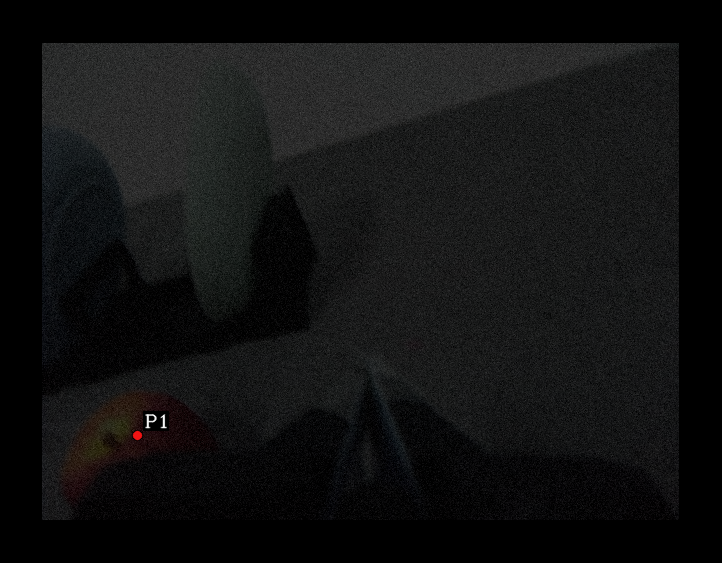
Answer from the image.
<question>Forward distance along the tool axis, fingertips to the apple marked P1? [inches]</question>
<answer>Something like 2.5 in.</answer>
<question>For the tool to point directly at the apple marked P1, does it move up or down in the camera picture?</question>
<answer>Needs to go down.</answer>
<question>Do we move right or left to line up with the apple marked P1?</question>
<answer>Left!</answer>
